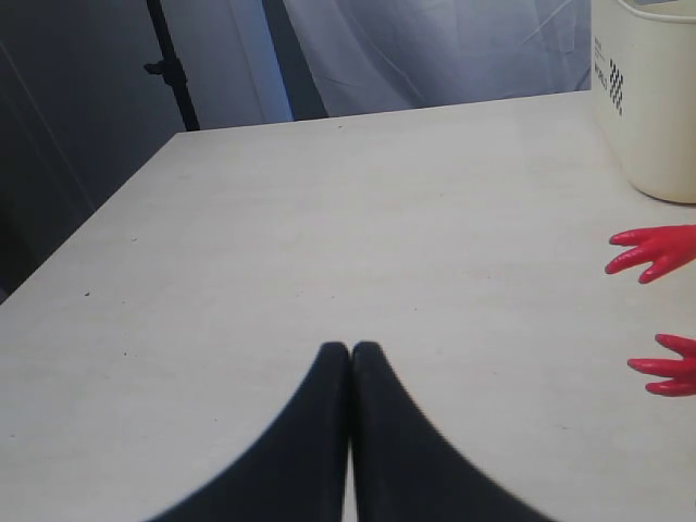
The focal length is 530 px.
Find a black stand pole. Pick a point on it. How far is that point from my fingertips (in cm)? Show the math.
Where the fingertips would meet: pixel (354, 378), depth: about 12.0 cm
Black stand pole: pixel (170, 67), depth: about 79.1 cm
Forward = object depth - fingertip depth = 79.1 - 12.0 = 67.1 cm
Right of the fingertips: about -26.1 cm
Down from the fingertips: about -27.9 cm
Total distance = sqrt(forward^2 + right^2 + down^2) = sqrt(67.1^2 + (-26.1)^2 + (-27.9)^2) = 77.2 cm
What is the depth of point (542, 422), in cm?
28.8
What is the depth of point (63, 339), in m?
0.42
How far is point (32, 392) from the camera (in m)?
0.38
